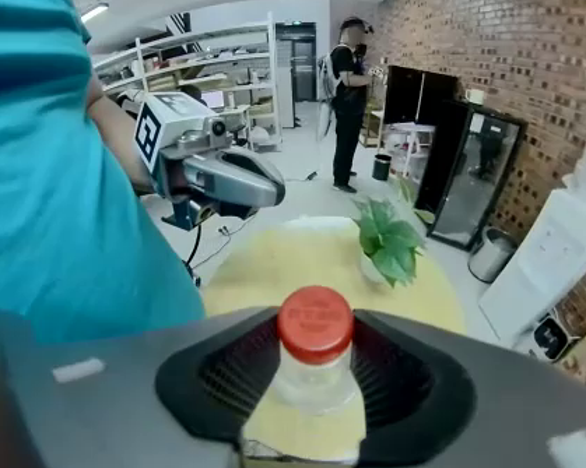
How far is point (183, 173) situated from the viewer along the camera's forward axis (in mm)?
221

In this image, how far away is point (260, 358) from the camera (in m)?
0.10

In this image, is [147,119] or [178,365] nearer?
[178,365]

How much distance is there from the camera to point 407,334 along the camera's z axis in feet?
0.25

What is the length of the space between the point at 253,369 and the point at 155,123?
256 millimetres

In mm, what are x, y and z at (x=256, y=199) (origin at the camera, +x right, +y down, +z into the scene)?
(-35, -33, 201)

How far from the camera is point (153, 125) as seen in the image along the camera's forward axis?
0.21 metres

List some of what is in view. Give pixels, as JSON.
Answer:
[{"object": "red cap", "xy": [316, 323]}, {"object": "bottle", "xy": [311, 390]}]

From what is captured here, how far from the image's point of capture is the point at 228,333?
0.272ft

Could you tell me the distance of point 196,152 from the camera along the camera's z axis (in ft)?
0.71

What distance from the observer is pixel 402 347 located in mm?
68

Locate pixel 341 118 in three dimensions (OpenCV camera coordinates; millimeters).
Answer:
(463, -1120, 1804)

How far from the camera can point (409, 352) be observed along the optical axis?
0.211ft

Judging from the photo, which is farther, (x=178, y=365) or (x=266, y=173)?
(x=266, y=173)

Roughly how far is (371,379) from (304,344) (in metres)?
0.04

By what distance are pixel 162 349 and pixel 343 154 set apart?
2.27 meters

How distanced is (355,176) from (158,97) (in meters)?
2.57
